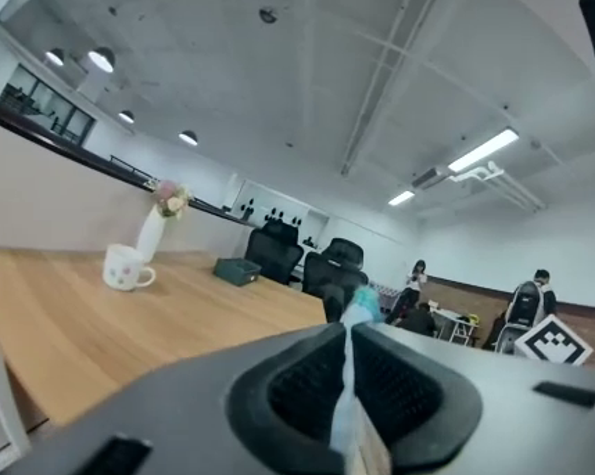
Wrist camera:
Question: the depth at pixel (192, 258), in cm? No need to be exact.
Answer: approx. 102 cm

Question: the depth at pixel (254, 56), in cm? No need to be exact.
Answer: approx. 285 cm

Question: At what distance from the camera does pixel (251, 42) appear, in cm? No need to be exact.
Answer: approx. 256 cm

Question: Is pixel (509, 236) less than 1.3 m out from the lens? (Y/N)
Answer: N

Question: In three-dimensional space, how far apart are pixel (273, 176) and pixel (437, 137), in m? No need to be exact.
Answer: approx. 3.85 m

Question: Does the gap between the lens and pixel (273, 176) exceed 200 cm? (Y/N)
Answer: Y

